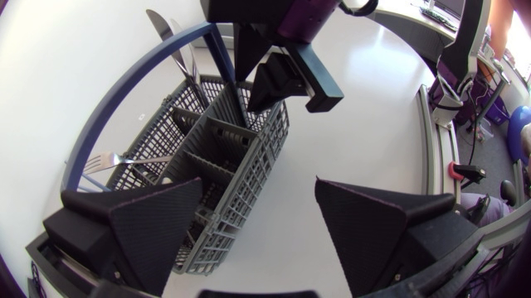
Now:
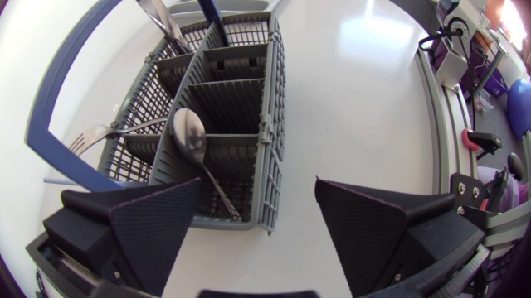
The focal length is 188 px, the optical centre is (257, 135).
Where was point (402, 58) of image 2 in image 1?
[405, 97]
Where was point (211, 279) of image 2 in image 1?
[232, 276]
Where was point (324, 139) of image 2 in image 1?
[333, 166]
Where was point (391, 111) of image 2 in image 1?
[389, 145]
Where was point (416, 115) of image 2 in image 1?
[410, 149]
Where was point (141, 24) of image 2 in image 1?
hidden
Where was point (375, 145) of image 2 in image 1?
[373, 173]
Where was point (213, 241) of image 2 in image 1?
[238, 244]
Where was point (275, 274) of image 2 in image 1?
[288, 272]
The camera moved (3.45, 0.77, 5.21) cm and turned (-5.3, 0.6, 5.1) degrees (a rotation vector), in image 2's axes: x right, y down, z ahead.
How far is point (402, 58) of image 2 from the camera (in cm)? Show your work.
In image 1: (405, 97)
Lens distortion: too large to triangulate
Depth ≈ 27.3 cm
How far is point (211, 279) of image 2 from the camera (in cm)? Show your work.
In image 1: (232, 276)
Lens distortion: too large to triangulate
Depth ≈ 16.9 cm
